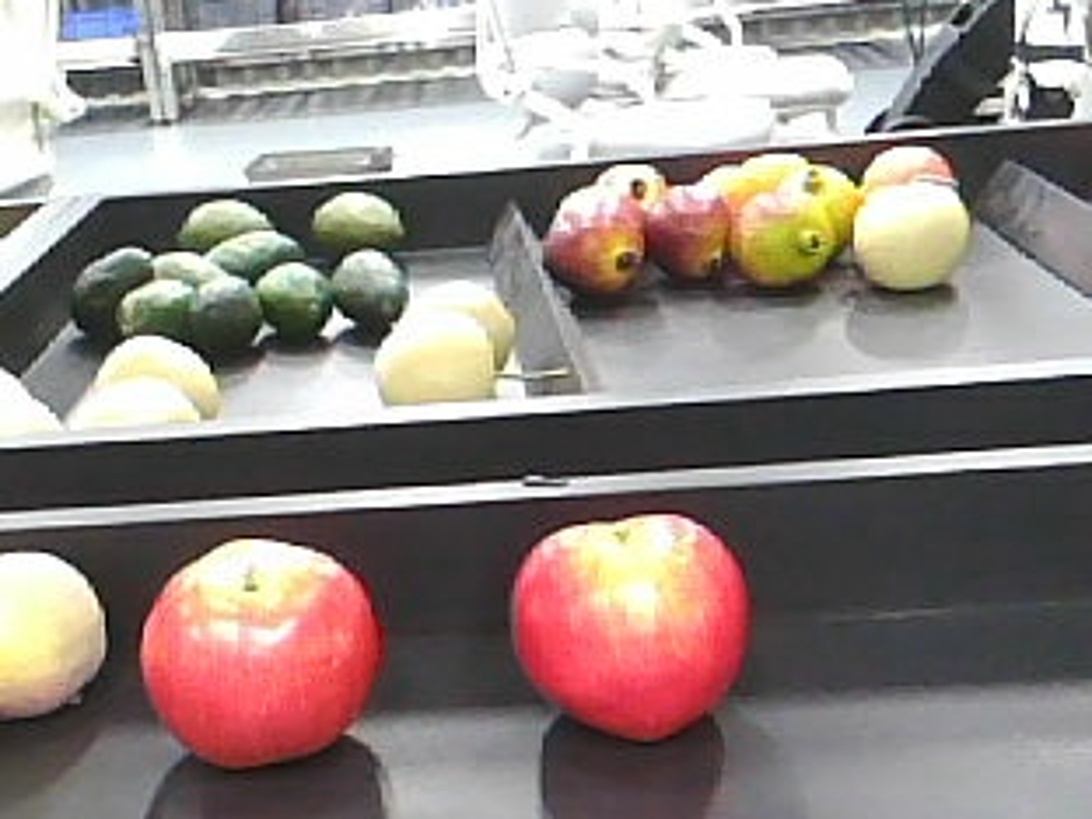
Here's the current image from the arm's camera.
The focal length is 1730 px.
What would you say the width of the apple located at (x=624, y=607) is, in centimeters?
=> 9.6
